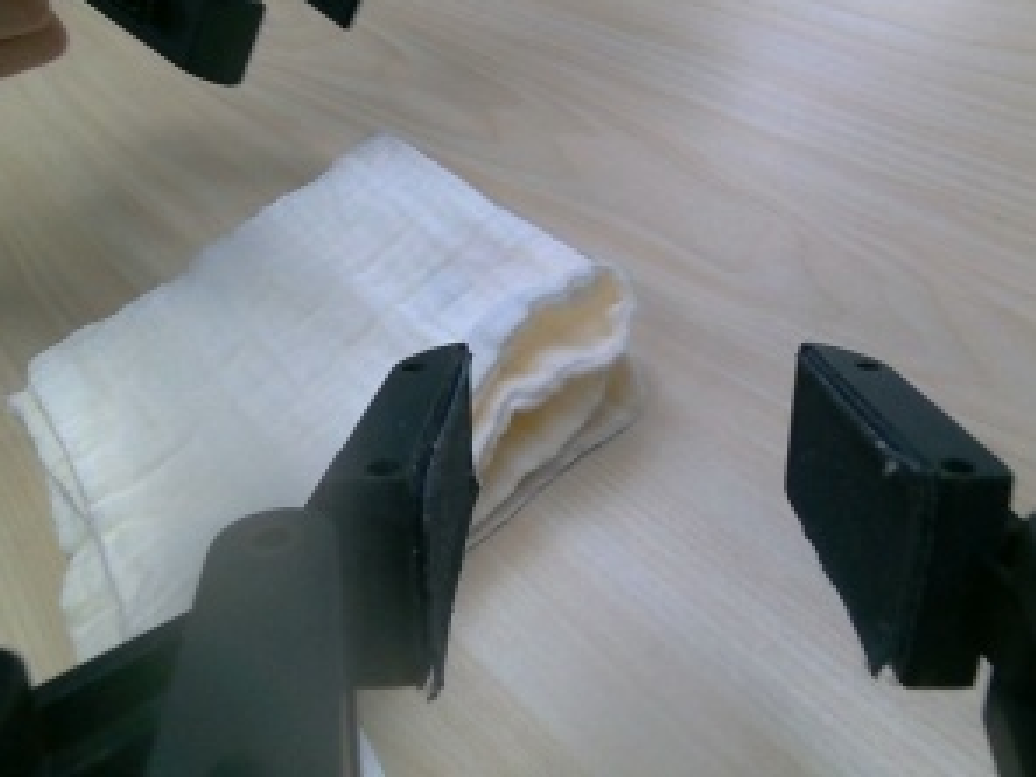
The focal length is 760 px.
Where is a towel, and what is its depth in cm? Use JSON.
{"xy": [187, 407], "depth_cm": 20.1}
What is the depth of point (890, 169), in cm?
23.5
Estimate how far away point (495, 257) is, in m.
0.202
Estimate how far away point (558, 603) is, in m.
0.169
